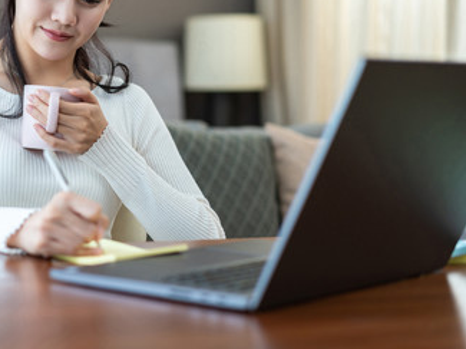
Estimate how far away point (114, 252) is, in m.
0.959
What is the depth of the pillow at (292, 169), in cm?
295.8
